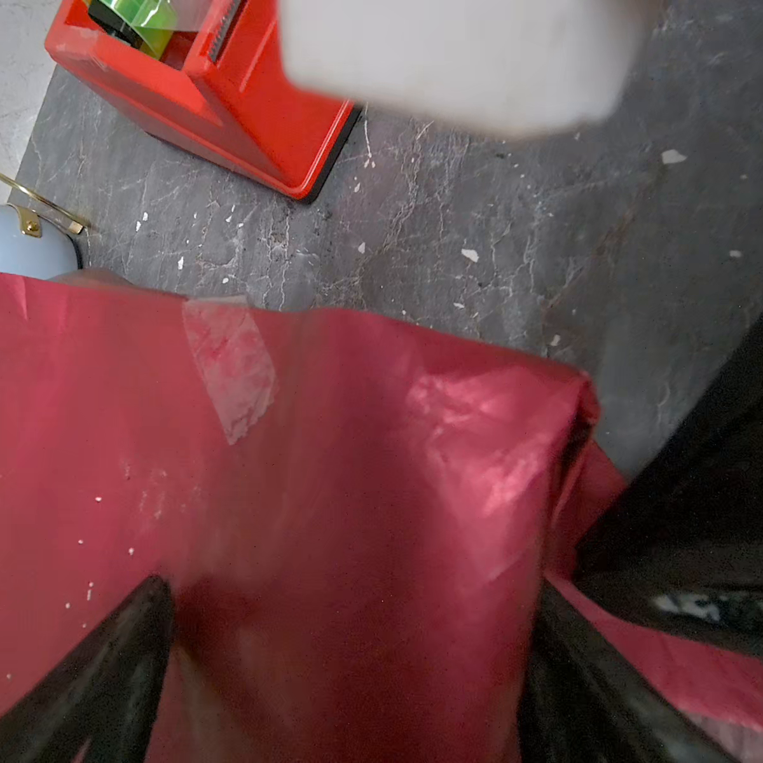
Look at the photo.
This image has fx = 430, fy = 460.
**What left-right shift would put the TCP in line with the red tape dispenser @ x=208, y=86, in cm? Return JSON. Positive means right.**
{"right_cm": -4.4}

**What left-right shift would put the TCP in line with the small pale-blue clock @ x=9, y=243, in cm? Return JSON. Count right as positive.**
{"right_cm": -19.2}

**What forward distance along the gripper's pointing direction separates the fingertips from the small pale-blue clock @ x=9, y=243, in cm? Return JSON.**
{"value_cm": 19.3}

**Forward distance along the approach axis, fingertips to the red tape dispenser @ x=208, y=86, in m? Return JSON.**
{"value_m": 0.108}

